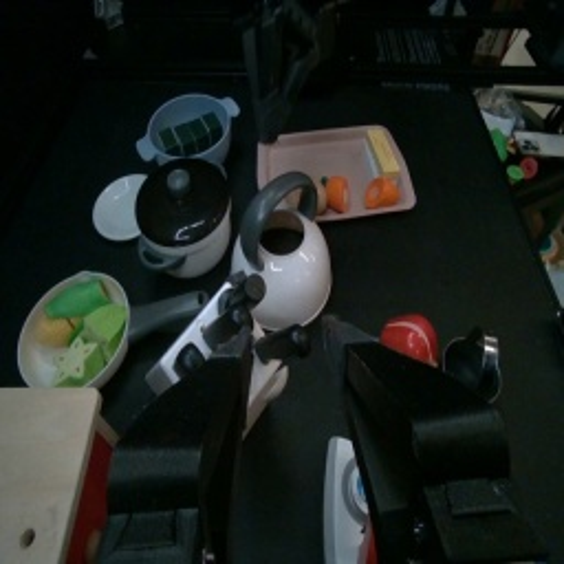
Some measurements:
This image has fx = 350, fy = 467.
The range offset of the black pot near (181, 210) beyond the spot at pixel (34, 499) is 14 cm.
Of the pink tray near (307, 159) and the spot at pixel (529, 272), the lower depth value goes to the spot at pixel (529, 272).
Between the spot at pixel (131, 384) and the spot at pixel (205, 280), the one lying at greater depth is the spot at pixel (205, 280).
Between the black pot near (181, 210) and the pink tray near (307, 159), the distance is 20 cm.
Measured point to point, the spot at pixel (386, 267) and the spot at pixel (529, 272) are 17 cm apart.
